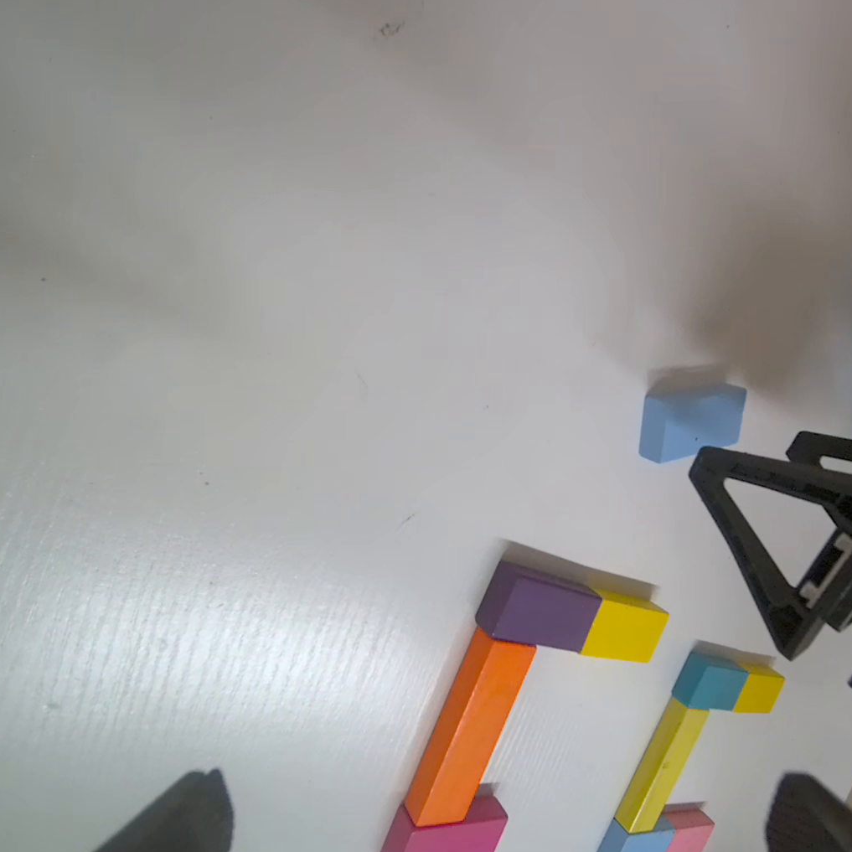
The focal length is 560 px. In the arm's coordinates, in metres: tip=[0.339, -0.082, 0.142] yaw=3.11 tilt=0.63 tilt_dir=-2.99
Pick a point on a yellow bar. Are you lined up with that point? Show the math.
Yellow bar: pixel (678, 729)
Going straight down, the gripper lands at: (283, 532)
Error right in the picture ≈ 0.218 m
Error up in the picture ≈ -0.185 m
Picture right, in the arm's axes = (cos(yaw), sin(yaw)) = (cos(3.11), sin(3.11)) = (-1.000, 0.032)
Picture up, in the arm's axes = (-sin(yaw), cos(yaw)) = (-0.032, -1.000)
Move = error right * picture right + error up * picture up = 0.218 * (-1.000, 0.032) + (-0.185) * (-0.032, -1.000) = (-0.212, 0.192) m
Target = tip + move = (0.339, -0.082) + (-0.212, 0.192) = (0.127, 0.110) m
Length of the move = sqrt((-0.212)^2 + 0.192^2) = 0.286 m
Lined up (within 0.02 m)? 0.286 >= 0.02, so no
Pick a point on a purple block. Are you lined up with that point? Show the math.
Purple block: pixel (538, 610)
Going straight down, the gripper lands at: (283, 532)
Error right in the picture ≈ 0.099 m
Error up in the picture ≈ -0.058 m
Picture right, in the arm's axes = (cos(yaw), sin(yaw)) = (cos(3.11), sin(3.11)) = (-1.000, 0.032)
Picture up, in the arm's axes = (-sin(yaw), cos(yaw)) = (-0.032, -1.000)
Move = error right * picture right + error up * picture up = 0.099 * (-1.000, 0.032) + (-0.058) * (-0.032, -1.000) = (-0.097, 0.061) m
Target = tip + move = (0.339, -0.082) + (-0.097, 0.061) = (0.242, -0.021) m
Length of the move = sqrt((-0.097)^2 + 0.061^2) = 0.115 m
Lined up (within 0.02 m)? 0.115 >= 0.02, so no
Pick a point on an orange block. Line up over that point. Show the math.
Orange block: pixel (487, 684)
Going straight down, the gripper lands at: (283, 532)
Error right in the picture ≈ 0.074 m
Error up in the picture ≈ -0.086 m
Picture right, in the arm's axes = (cos(yaw), sin(yaw)) = (cos(3.11), sin(3.11)) = (-1.000, 0.032)
Picture up, in the arm's axes = (-sin(yaw), cos(yaw)) = (-0.032, -1.000)
Move = error right * picture right + error up * picture up = 0.074 * (-1.000, 0.032) + (-0.086) * (-0.032, -1.000) = (-0.071, 0.088) m
Target = tip + move = (0.339, -0.082) + (-0.071, 0.088) = (0.268, 0.006) m
Length of the move = sqrt((-0.071)^2 + 0.088^2) = 0.113 m
Lined up to begin with (within 0.02 m)? 0.113 >= 0.02, so no
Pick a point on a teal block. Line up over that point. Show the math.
Teal block: pixel (711, 680)
Going straight down, the gripper lands at: (283, 532)
Error right in the picture ≈ 0.243 m
Error up in the picture ≈ -0.159 m
Picture right, in the arm's axes = (cos(yaw), sin(yaw)) = (cos(3.11), sin(3.11)) = (-1.000, 0.032)
Picture up, in the arm's axes = (-sin(yaw), cos(yaw)) = (-0.032, -1.000)
Move = error right * picture right + error up * picture up = 0.243 * (-1.000, 0.032) + (-0.159) * (-0.032, -1.000) = (-0.238, 0.167) m
Target = tip + move = (0.339, -0.082) + (-0.238, 0.167) = (0.101, 0.085) m
Length of the move = sqrt((-0.238)^2 + 0.167^2) = 0.291 m
Lined up to begin with (within 0.02 m)? 0.291 >= 0.02, so no
